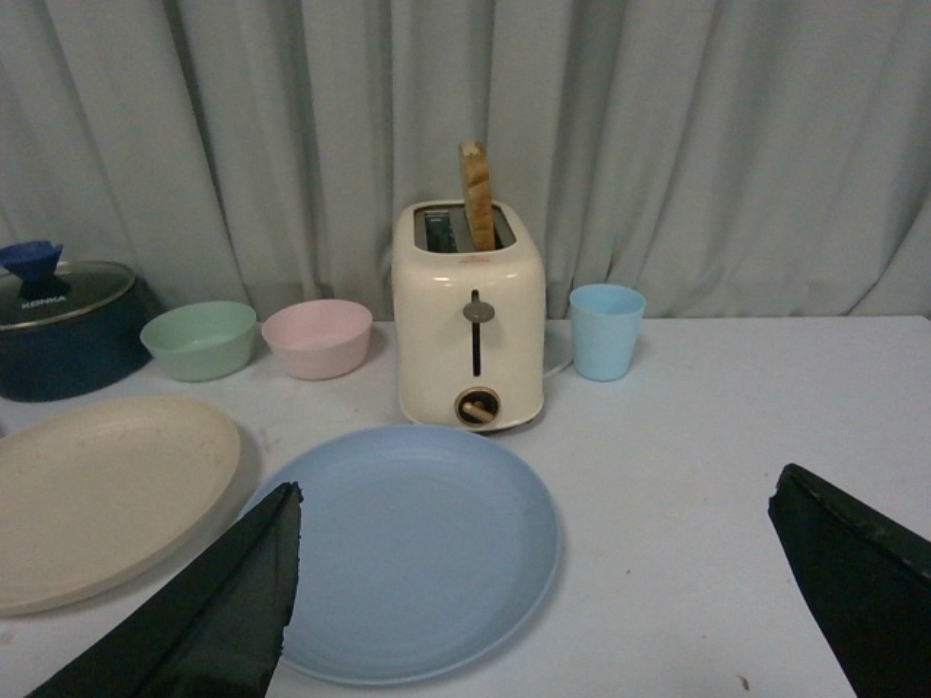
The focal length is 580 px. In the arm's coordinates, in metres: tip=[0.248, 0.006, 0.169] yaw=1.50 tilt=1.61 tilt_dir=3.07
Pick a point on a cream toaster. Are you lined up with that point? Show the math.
Cream toaster: at (470, 306)
Going straight down, the gripper lands: below the picture
Offset right in the picture ≈ -0.009 m
Offset up in the picture ≈ 0.342 m
Picture right, in the arm's axes = (cos(yaw), sin(yaw)) = (cos(1.50), sin(1.50)) = (0.071, 0.997)
Picture up, in the arm's axes = (-sin(yaw), cos(yaw)) = (-0.997, 0.071)
Move = offset right × picture right + offset up × picture up = -0.009 × (0.071, 0.997) + 0.342 × (-0.997, 0.071) = (-0.342, 0.015) m
Goal = tip + move = (0.248, 0.006) + (-0.342, 0.015) = (-0.094, 0.021) m
Length of the move = √((-0.342)² + 0.015²) = 0.342 m
Lined up (within 0.02 m)? 0.342 ≥ 0.02, so no
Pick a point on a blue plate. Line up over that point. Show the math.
Blue plate: at (431, 537)
Going straight down, the gripper lands: below the picture
Offset right in the picture ≈ -0.040 m
Offset up in the picture ≈ 0.237 m
Picture right, in the arm's axes = (cos(yaw), sin(yaw)) = (cos(1.50), sin(1.50)) = (0.071, 0.997)
Picture up, in the arm's axes = (-sin(yaw), cos(yaw)) = (-0.997, 0.071)
Move = offset right × picture right + offset up × picture up = -0.040 × (0.071, 0.997) + 0.237 × (-0.997, 0.071) = (-0.239, -0.023) m
Goal = tip + move = (0.248, 0.006) + (-0.239, -0.023) = (0.009, -0.017) m
Length of the move = √((-0.239)² + (-0.023)²) = 0.240 m
Lined up to begin with (within 0.02 m)? 0.240 ≥ 0.02, so no
